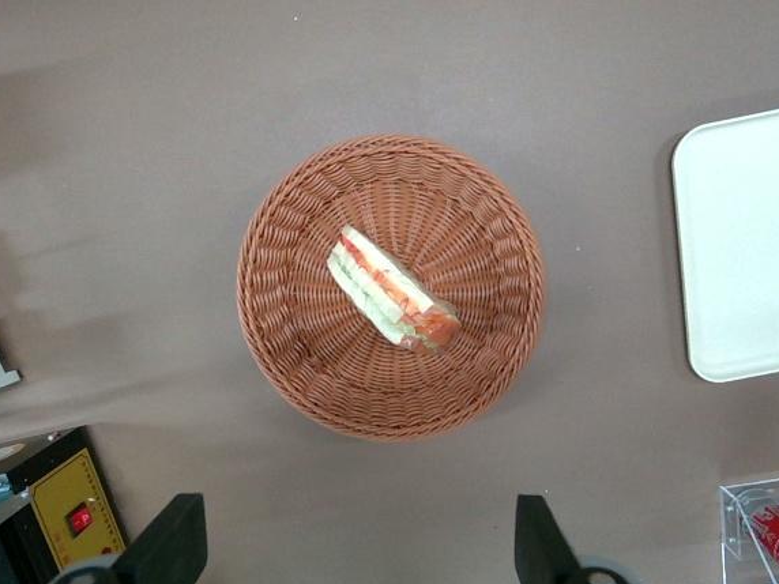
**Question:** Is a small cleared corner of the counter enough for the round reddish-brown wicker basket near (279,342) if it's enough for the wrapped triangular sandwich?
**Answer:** No

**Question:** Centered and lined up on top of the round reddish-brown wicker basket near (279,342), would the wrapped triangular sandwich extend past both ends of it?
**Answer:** No

